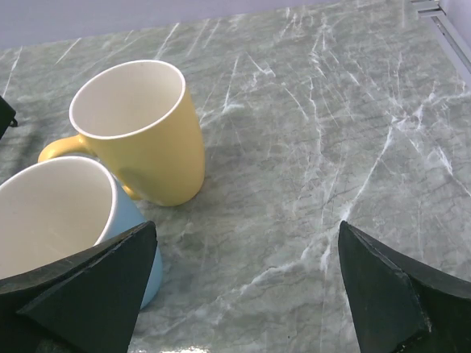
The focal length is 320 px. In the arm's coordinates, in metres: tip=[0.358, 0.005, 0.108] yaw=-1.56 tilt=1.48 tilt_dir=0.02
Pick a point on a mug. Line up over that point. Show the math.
Mug: at (134, 120)
Going straight down, the gripper lands at: (267, 294)
Offset right in the image ~ -0.098 m
Offset up in the image ~ 0.120 m
Image right, in the arm's axes = (cos(yaw), sin(yaw)) = (cos(-1.56), sin(-1.56)) = (0.011, -1.000)
Image up, in the arm's axes = (-sin(yaw), cos(yaw)) = (1.000, 0.011)
Move = offset right * image right + offset up * image up = -0.098 * (0.011, -1.000) + 0.120 * (1.000, 0.011) = (0.119, 0.099) m
New position = tip + move = (0.358, 0.005) + (0.119, 0.099) = (0.477, 0.104) m
Distance to move = sqrt(0.119**2 + 0.099**2) = 0.155 m
Already lined up (within 0.02 m)? 0.155 >= 0.02, so no
